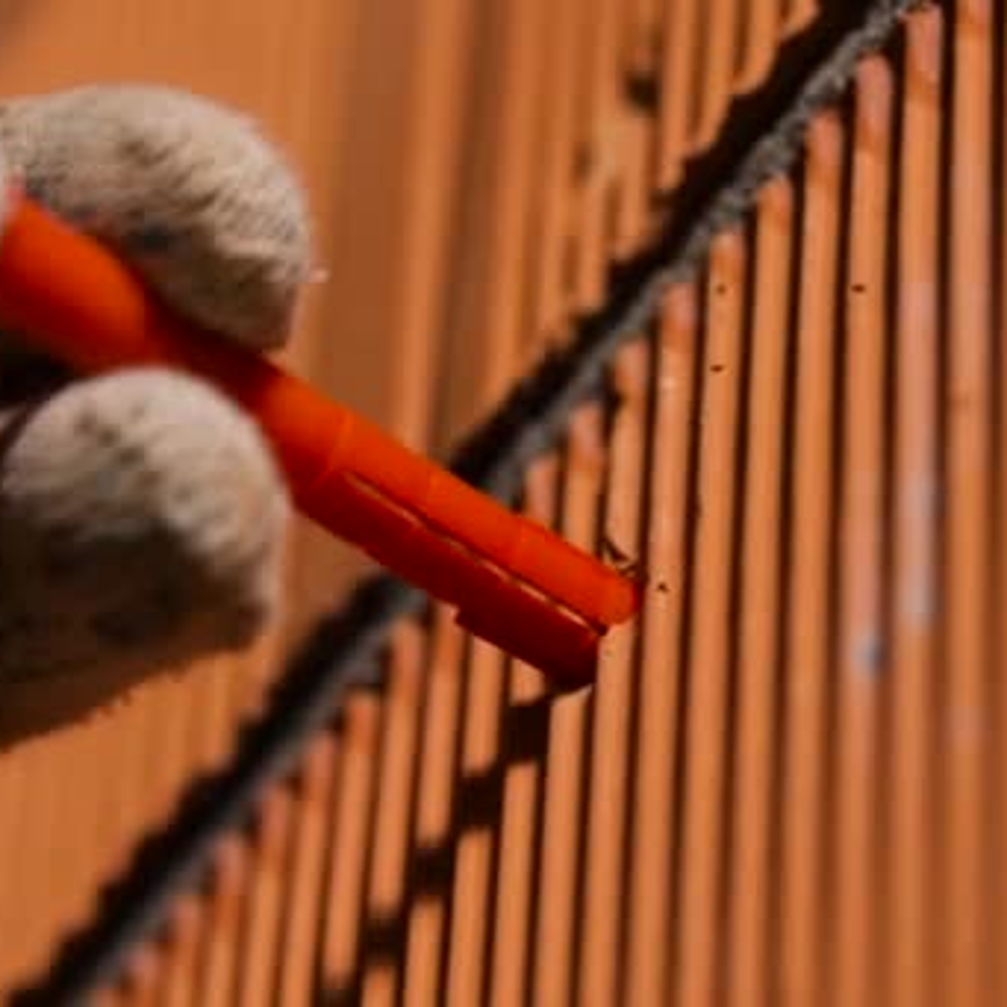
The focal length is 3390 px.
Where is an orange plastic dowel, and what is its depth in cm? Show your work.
Pixel: (319, 454)
Edge pixels: (1, 242), (602, 631)
Size in the image = sqrt((602 - 1)^2 + (631 - 242)^2) = 716 px
Real size: about 5.8 cm
Distance from the camera = focal length * real size / size in the image = 3390 * 5.8 / 716 = 27.5 cm
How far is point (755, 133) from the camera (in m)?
0.307
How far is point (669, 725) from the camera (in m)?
0.290
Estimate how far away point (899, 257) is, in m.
0.285
